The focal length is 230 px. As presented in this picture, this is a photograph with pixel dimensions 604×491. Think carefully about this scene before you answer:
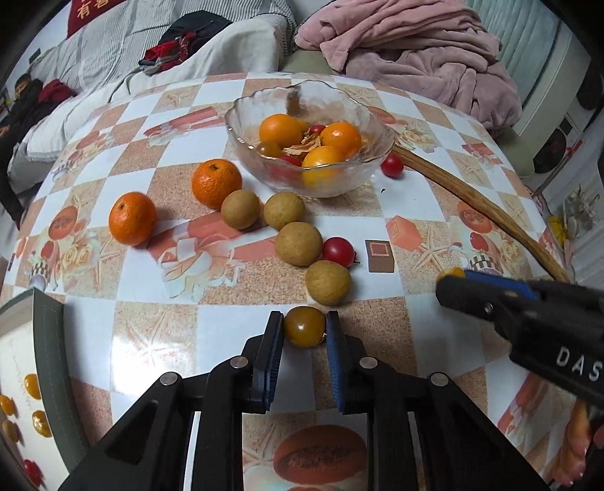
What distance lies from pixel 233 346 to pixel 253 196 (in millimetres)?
92

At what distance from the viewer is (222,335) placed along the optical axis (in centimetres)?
12.1

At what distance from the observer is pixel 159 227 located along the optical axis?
0.483ft

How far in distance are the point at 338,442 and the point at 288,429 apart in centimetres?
2.9

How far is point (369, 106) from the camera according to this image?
0.26 meters

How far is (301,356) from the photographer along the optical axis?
12.1 centimetres

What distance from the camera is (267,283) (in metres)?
0.14

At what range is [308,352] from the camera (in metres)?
0.12

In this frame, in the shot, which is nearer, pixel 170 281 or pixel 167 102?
pixel 170 281

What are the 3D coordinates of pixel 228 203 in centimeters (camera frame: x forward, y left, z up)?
(13.6, 4.7, 3.4)

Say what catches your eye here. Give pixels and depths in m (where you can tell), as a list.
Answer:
- grey-rimmed tray (49, 363)
- long wooden strip (472, 200): 0.189 m
- glass bowl (347, 178)
- red cherry tomato (339, 252): 0.135 m
- brownish-yellow cherry tomato (304, 327): 0.109 m

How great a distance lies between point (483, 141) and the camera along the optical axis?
280 mm

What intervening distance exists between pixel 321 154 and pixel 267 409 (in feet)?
0.49

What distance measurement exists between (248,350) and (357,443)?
86 mm

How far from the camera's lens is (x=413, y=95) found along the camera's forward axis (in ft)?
0.98

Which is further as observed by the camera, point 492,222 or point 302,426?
point 492,222

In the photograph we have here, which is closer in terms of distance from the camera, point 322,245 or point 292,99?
point 322,245

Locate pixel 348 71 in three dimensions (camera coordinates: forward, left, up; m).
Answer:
(0.423, -0.107, 0.452)
